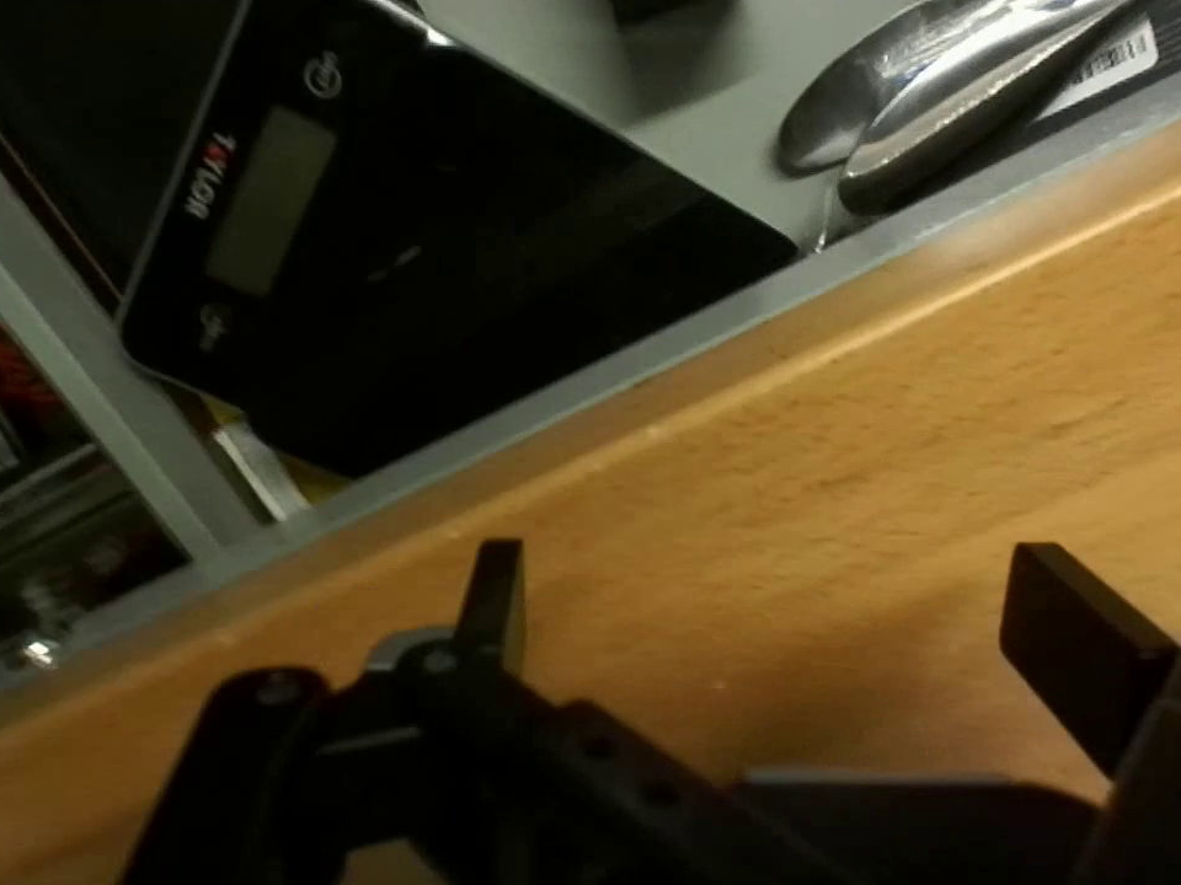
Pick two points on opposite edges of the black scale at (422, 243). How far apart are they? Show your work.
True size: about 14.6 cm
Edge pixels: (317, 462), (540, 93)
Apparent size = sqrt((540 - 317)^2 + (462 - 93)^2) = 431 px
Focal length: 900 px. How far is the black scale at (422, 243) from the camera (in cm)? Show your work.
Depth = focal length * true size / apparent size = 900 * 14.6 / 431 = 30.5 cm
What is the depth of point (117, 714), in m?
0.232
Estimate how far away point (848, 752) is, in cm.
23.1
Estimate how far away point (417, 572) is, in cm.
21.5
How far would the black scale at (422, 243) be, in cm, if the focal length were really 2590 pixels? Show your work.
Depth = focal length * true size / apparent size = 2590 * 14.6 / 431 = 87.7 cm
